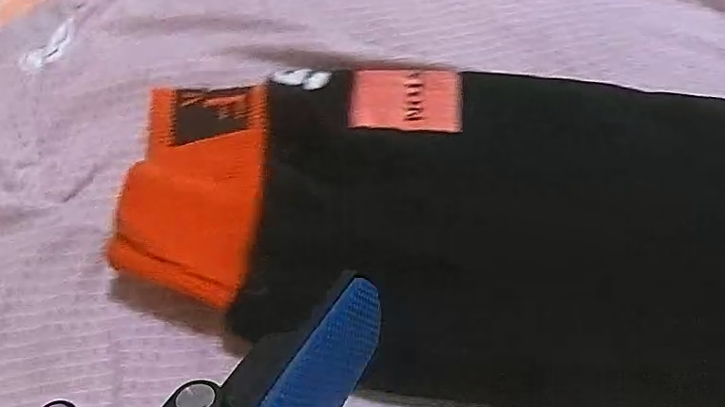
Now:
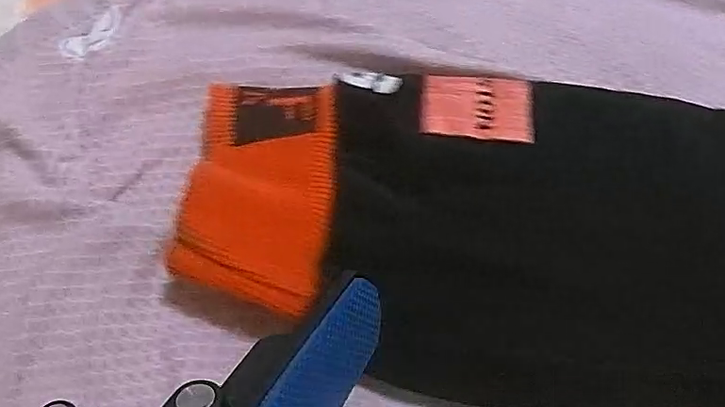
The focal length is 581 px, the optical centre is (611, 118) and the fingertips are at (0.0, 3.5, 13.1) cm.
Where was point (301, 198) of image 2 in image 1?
[234, 194]
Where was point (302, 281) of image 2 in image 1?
[233, 273]
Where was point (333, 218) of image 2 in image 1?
[264, 212]
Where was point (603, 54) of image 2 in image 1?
[541, 42]
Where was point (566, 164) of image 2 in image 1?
[495, 152]
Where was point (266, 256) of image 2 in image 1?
[201, 251]
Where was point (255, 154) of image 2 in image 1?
[191, 153]
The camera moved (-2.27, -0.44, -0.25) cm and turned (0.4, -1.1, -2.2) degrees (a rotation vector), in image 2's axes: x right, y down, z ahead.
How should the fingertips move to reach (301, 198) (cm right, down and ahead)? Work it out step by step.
Match in image 1: (234, 194)
Lens distortion: too large to triangulate
Depth by eye: about 16.0 cm
Right of the camera: about -9.6 cm
Down from the camera: about 2.5 cm
Offset = (right, down, depth) - fingertips = (-9.6, 2.5, 16.0) - (0.0, 3.5, 13.1) = (-9.6, -1.0, 2.9) cm
Would the fingertips close on that exact spot? no
